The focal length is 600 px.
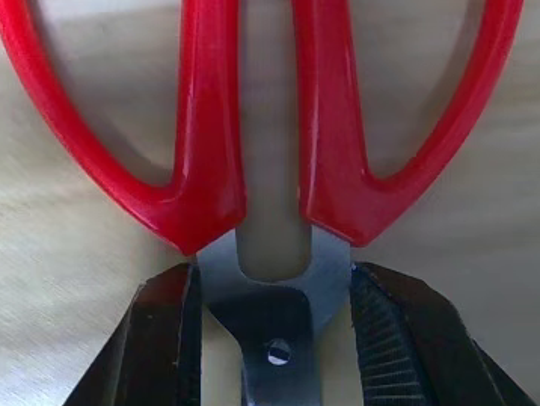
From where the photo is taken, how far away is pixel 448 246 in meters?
0.110

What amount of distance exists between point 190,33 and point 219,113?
0.046 ft

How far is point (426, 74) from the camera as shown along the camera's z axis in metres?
0.110

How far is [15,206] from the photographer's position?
0.326ft

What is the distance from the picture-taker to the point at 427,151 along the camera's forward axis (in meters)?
0.106

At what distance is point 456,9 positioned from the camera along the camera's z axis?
112 mm

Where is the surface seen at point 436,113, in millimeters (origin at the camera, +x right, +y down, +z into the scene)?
(30, -16, 111)

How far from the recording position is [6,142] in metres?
0.099

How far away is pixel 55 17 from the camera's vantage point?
0.324ft

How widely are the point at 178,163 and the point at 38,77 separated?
2.7 centimetres

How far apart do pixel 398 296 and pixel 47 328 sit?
2.34 inches

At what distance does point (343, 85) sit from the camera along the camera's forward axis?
4.00 inches

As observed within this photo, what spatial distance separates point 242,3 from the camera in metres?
0.103

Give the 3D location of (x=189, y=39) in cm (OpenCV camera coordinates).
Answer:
(-1.3, -2.7, 9.9)

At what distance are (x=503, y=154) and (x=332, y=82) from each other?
3.7cm

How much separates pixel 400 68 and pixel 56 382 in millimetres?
83

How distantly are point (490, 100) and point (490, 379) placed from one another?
0.196ft

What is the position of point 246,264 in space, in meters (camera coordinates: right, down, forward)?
(-0.004, 0.011, 0.108)
